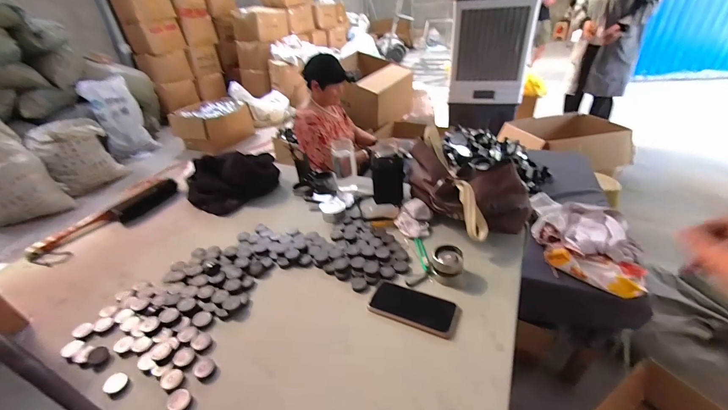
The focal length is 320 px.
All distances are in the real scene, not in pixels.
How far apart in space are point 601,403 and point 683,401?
0.247 m

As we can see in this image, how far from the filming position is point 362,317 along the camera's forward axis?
0.618 meters

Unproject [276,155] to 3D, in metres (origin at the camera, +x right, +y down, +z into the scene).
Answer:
(-0.673, -0.381, 2.429)

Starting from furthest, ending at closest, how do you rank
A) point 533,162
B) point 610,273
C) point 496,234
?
1. point 533,162
2. point 610,273
3. point 496,234

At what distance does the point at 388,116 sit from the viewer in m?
2.386

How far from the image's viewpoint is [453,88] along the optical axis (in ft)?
8.014

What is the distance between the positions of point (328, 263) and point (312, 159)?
93.9 cm

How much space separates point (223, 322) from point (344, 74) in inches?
48.57

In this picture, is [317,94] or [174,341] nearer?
[174,341]

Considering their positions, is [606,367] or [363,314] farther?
[606,367]

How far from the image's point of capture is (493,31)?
2.206 metres

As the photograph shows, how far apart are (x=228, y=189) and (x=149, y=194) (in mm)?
268

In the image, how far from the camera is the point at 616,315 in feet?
2.877

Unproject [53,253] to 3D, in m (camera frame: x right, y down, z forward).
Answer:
(-0.822, 0.130, 0.840)

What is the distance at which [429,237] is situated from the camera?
79.4 centimetres

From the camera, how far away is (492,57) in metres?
2.286

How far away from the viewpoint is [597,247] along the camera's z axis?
0.873 m

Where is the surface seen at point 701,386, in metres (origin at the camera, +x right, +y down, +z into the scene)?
(1.013, 0.544, 0.951)

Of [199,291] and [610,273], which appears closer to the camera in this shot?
[199,291]

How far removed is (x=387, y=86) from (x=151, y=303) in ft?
6.291

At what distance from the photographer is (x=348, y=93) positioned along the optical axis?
7.747 ft

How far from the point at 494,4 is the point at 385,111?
3.233 ft

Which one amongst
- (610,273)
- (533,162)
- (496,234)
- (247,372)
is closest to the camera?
(247,372)
